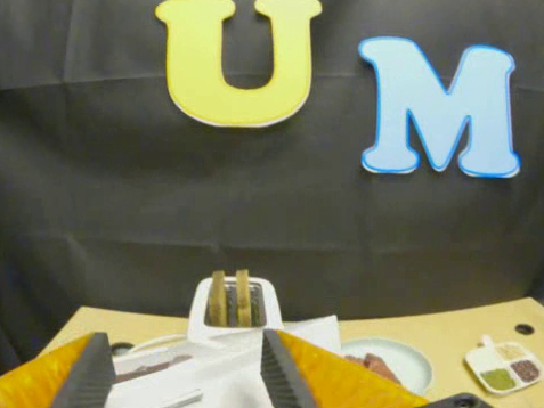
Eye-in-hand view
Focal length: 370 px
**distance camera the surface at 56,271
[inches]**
30.1

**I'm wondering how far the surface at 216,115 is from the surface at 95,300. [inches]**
22.7

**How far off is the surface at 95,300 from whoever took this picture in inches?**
31.1

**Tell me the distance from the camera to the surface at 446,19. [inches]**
25.8

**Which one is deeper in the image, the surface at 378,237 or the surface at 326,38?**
surface at 378,237

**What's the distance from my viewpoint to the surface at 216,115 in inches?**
27.8

